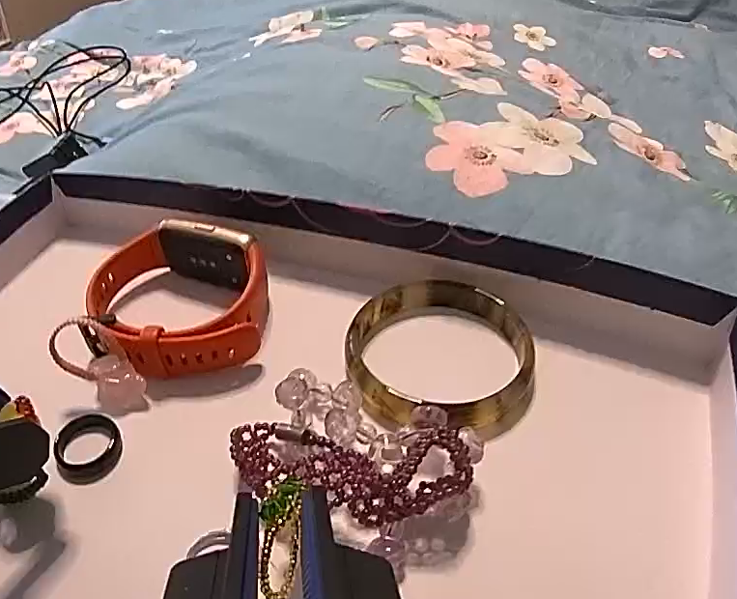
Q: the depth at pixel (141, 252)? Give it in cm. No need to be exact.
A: 22cm.
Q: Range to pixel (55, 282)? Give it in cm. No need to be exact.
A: 23cm.
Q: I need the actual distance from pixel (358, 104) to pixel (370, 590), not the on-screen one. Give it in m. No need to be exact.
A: 0.43m.
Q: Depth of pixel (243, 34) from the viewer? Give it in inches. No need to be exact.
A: 31in.
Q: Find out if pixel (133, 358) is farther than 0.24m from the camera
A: No.
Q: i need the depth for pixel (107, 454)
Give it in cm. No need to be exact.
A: 16cm.
